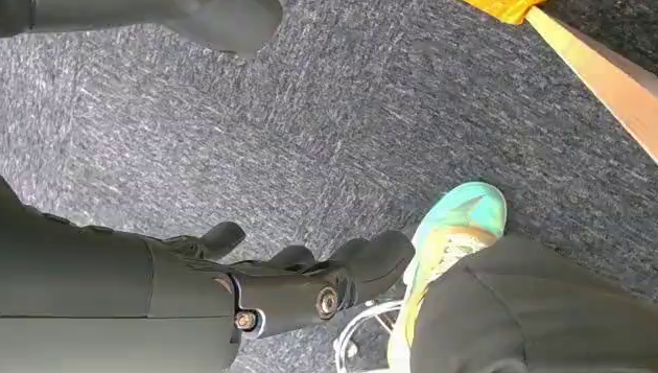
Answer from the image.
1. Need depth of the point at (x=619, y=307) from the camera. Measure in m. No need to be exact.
0.24 m
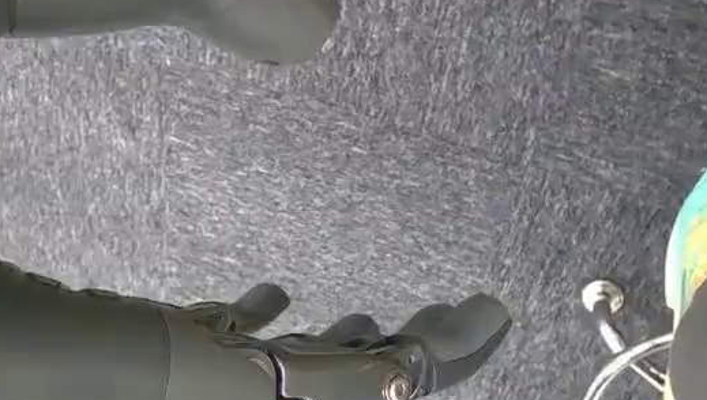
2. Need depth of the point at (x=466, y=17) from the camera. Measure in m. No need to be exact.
0.62 m
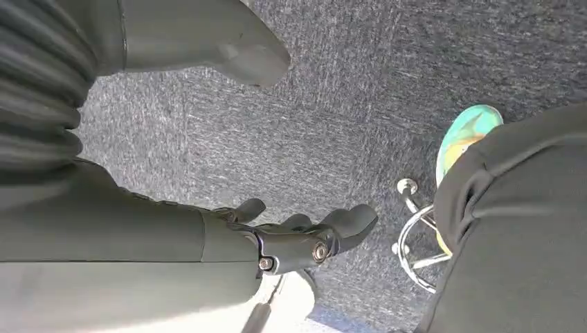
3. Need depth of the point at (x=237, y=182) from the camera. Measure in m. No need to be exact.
0.90 m
